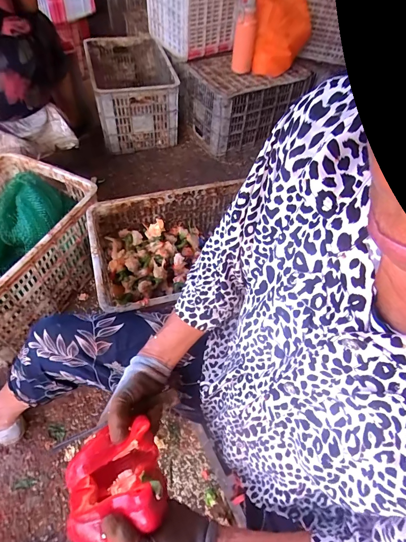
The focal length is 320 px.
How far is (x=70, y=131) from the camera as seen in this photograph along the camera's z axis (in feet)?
3.950

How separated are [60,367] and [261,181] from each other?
43.9 centimetres

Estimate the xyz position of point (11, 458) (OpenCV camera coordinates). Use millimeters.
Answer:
(-456, 446, 753)

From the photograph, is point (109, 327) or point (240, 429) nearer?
point (240, 429)

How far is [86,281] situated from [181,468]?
0.628m

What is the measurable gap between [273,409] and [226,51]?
1631 mm

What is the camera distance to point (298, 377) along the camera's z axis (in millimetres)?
276

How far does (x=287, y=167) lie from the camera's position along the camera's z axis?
0.266 metres

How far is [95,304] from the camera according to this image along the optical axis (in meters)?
0.994

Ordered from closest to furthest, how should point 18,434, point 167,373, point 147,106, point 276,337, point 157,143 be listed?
point 276,337 < point 167,373 < point 18,434 < point 147,106 < point 157,143

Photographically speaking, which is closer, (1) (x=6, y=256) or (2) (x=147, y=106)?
(1) (x=6, y=256)

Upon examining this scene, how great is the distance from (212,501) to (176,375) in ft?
1.312

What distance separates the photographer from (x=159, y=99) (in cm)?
133.0

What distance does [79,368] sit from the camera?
52.9 centimetres

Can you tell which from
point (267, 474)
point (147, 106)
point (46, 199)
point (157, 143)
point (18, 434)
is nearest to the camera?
point (267, 474)

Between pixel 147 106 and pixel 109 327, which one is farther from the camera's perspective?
pixel 147 106

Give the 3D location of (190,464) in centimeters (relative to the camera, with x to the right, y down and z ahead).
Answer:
(-3.0, 46.9, 76.5)

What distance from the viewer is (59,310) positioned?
991 millimetres

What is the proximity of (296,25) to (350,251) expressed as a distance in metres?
1.495

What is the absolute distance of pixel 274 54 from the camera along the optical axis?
1320 millimetres

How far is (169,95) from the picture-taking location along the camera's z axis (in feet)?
4.317

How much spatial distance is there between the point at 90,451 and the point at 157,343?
161 millimetres

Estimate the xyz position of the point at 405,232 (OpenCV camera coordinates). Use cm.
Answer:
(6.4, -1.2, 10.0)
